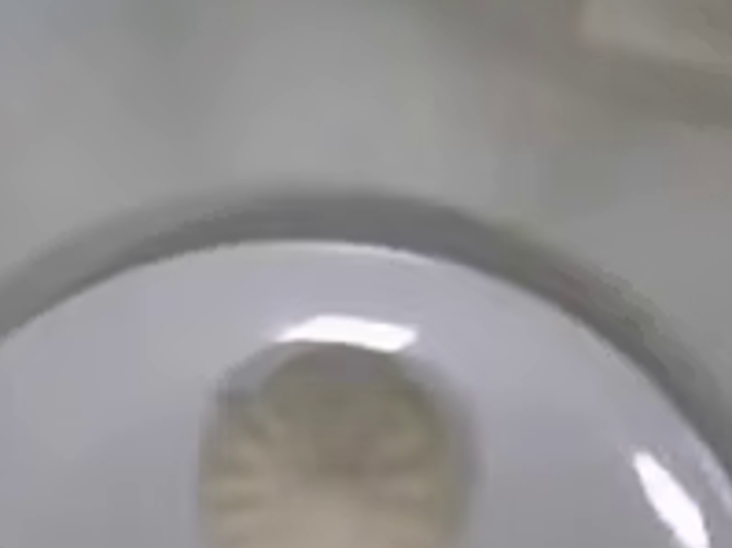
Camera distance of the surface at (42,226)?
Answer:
Around 402 mm.
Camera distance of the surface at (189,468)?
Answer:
Around 387 mm.
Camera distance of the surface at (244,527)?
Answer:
Around 386 mm.
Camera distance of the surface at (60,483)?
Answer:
Around 380 mm.
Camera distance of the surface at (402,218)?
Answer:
Around 415 mm.
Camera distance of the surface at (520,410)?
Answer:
Around 397 mm.
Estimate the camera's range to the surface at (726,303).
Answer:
Around 422 mm.
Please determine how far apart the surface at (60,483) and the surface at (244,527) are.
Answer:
Around 59 mm.
